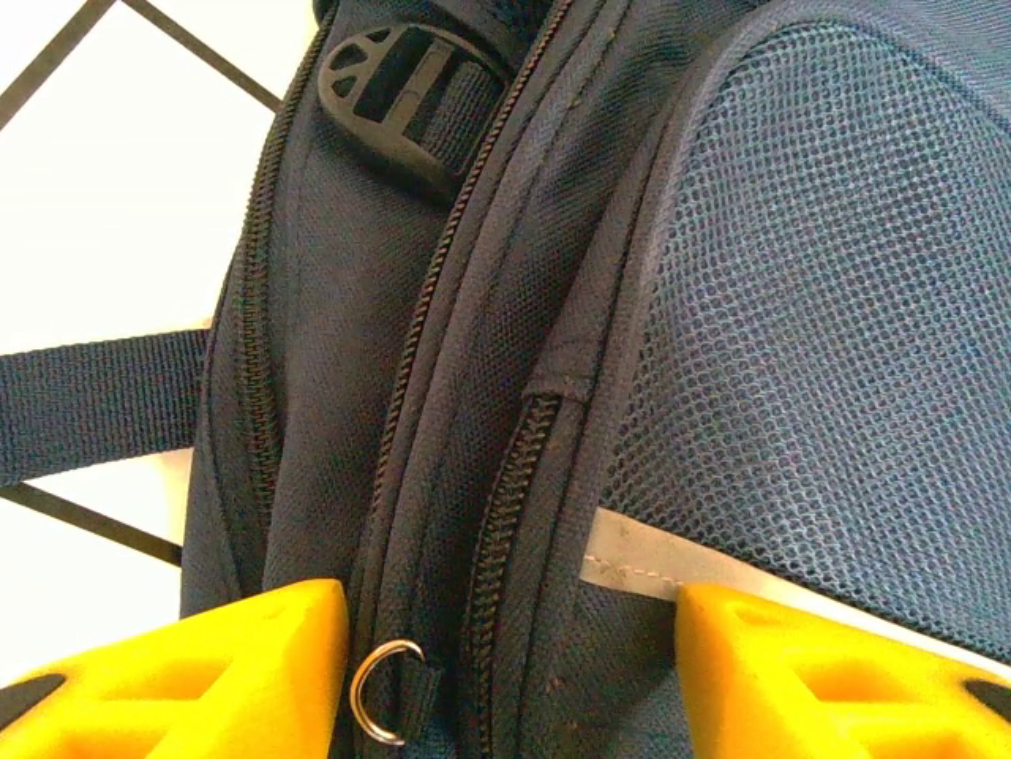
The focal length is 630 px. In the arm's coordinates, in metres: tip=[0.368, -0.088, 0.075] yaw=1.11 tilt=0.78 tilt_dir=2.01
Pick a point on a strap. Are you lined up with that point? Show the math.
Strap: pixel (86, 404)
Spot straight below the gripper: (511, 610)
Offset right in the image ≈ -0.059 m
Offset up in the image ≈ 0.033 m
Image right, in the arm's axes = (cos(yaw), sin(yaw)) = (cos(1.11), sin(1.11)) = (0.445, 0.896)
Image up, in the arm's axes = (-sin(yaw), cos(yaw)) = (-0.896, 0.445)
Move = offset right × image right + offset up × image up = -0.059 × (0.445, 0.896) + 0.033 × (-0.896, 0.445) = (-0.056, -0.038) m
Target = tip + move = (0.368, -0.088) + (-0.056, -0.038) = (0.312, -0.126) m
Distance to move = √((-0.056)² + (-0.038)²) = 0.068 m
Lined up (within 0.02 m)? 0.068 ≥ 0.02, so no
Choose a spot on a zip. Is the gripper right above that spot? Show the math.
Zip: pixel (507, 502)
Spot straight below the gripper: (511, 610)
Offset right in the image ≈ -0.005 m
Offset up in the image ≈ 0.017 m
Image right, in the arm's axes = (cos(yaw), sin(yaw)) = (cos(1.11), sin(1.11)) = (0.445, 0.896)
Image up, in the arm's axes = (-sin(yaw), cos(yaw)) = (-0.896, 0.445)
Move = offset right × image right + offset up × image up = -0.005 × (0.445, 0.896) + 0.017 × (-0.896, 0.445) = (-0.017, 0.003) m
Target = tip + move = (0.368, -0.088) + (-0.017, 0.003) = (0.351, -0.085) m
Distance to move = √((-0.017)² + 0.003²) = 0.017 m
Lined up (within 0.02 m)? 0.017 < 0.02, so yes
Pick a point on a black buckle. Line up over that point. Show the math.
Black buckle: pixel (387, 78)
Spot straight below the gripper: (511, 610)
Offset right in the image ≈ -0.012 m
Offset up in the image ≈ 0.097 m
Image right, in the arm's axes = (cos(yaw), sin(yaw)) = (cos(1.11), sin(1.11)) = (0.445, 0.896)
Image up, in the arm's axes = (-sin(yaw), cos(yaw)) = (-0.896, 0.445)
Move = offset right × image right + offset up × image up = -0.012 × (0.445, 0.896) + 0.097 × (-0.896, 0.445) = (-0.092, 0.032) m
Target = tip + move = (0.368, -0.088) + (-0.092, 0.032) = (0.276, -0.056) m
Distance to move = √((-0.092)² + 0.032²) = 0.097 m
Already lined up (within 0.02 m)? 0.097 ≥ 0.02, so no
